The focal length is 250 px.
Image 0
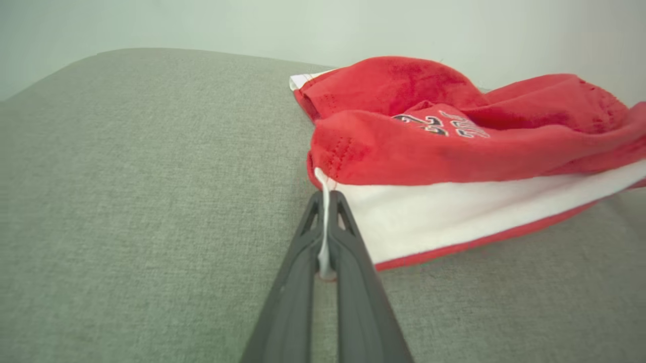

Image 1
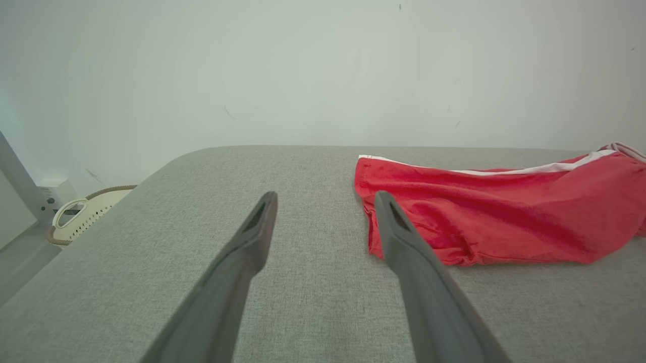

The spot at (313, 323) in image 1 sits 17.2 centimeters from the camera.
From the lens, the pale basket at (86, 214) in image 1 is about 64.2 centimeters away.
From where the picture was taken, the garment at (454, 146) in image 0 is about 13.0 centimeters away.
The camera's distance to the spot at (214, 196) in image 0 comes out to 14.7 centimeters.
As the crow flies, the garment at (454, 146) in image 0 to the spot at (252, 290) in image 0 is 12.6 centimeters.
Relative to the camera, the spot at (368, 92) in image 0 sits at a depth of 21.6 centimeters.
